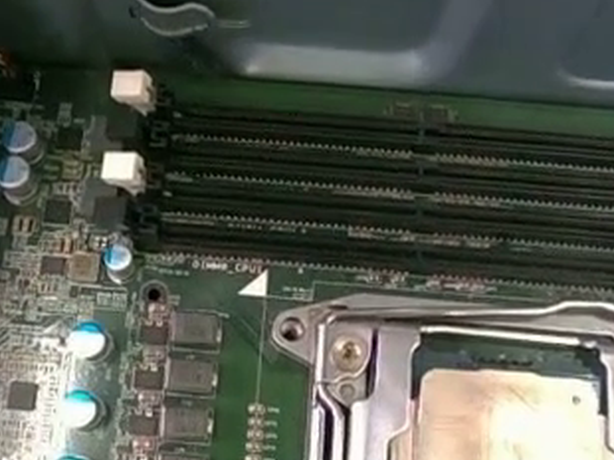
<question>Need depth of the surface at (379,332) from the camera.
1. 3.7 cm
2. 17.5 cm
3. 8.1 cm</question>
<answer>2</answer>
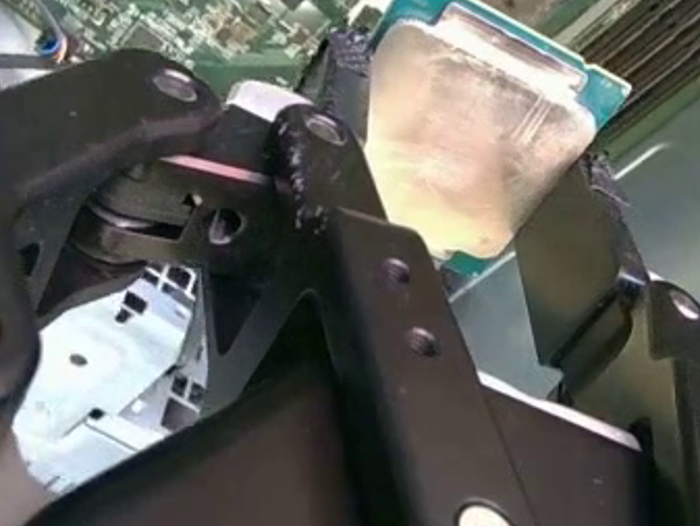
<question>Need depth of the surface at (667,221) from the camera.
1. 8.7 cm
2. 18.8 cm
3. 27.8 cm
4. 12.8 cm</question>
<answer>3</answer>
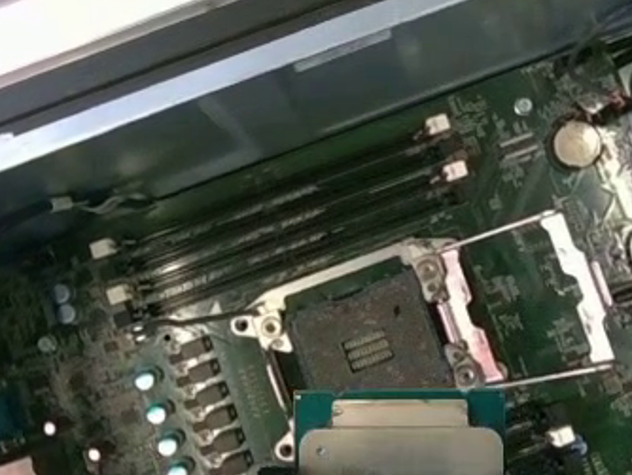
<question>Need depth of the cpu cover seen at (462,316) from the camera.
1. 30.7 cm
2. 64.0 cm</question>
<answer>1</answer>
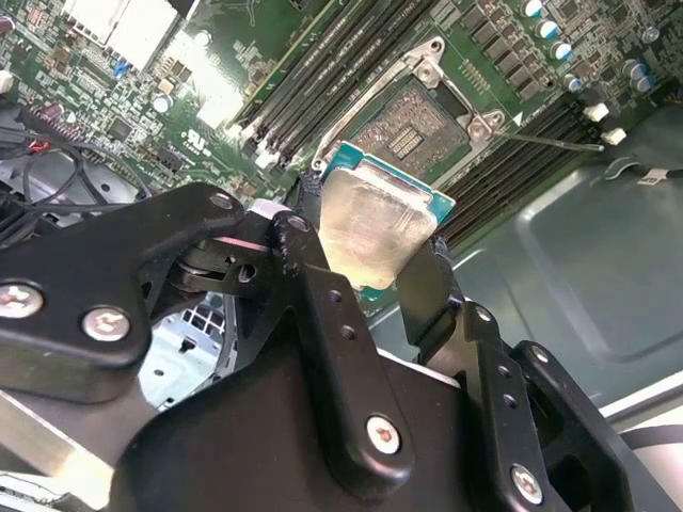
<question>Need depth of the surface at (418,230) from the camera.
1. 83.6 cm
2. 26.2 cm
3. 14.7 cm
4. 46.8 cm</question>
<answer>3</answer>
